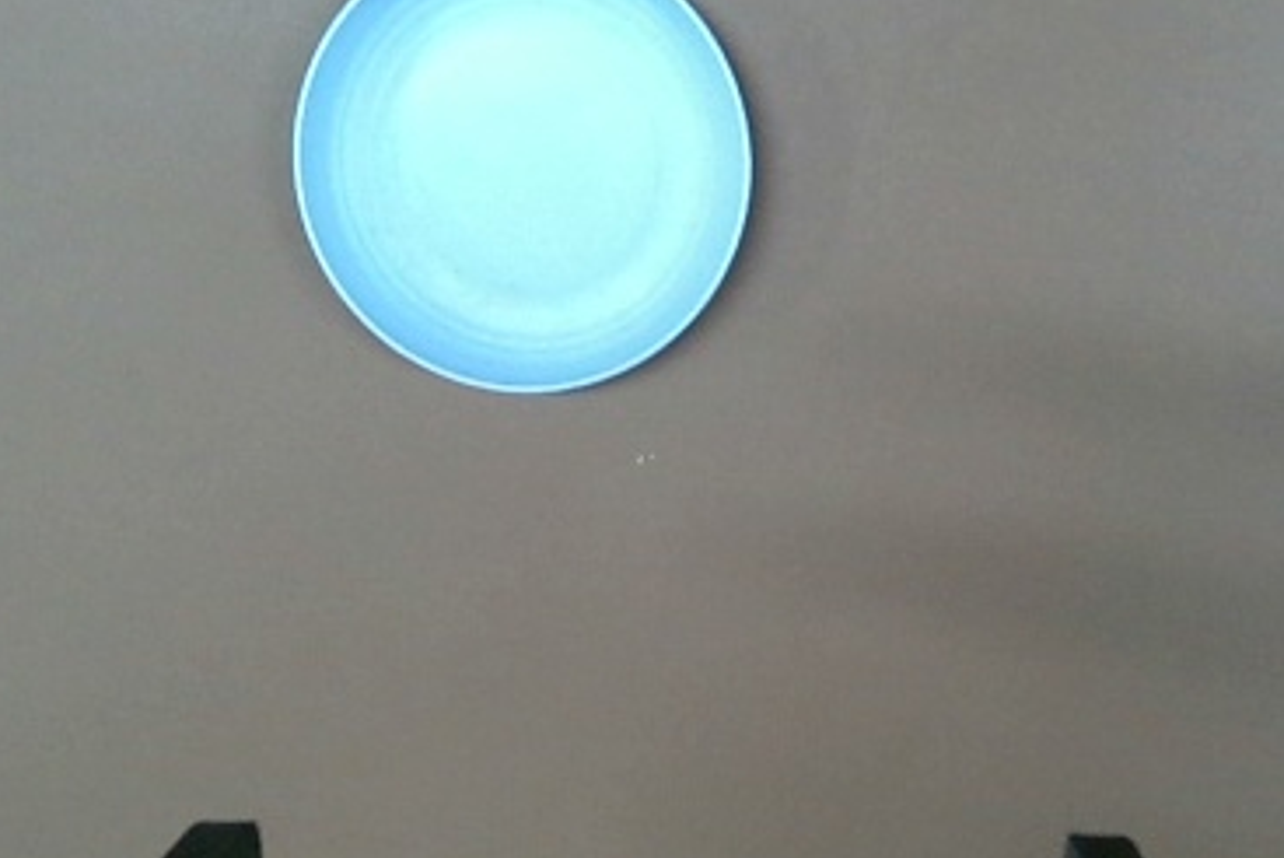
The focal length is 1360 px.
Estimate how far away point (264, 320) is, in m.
0.63
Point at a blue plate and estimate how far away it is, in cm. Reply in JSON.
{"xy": [523, 155], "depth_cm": 60.7}
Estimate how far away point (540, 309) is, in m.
0.62
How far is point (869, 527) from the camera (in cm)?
64.4
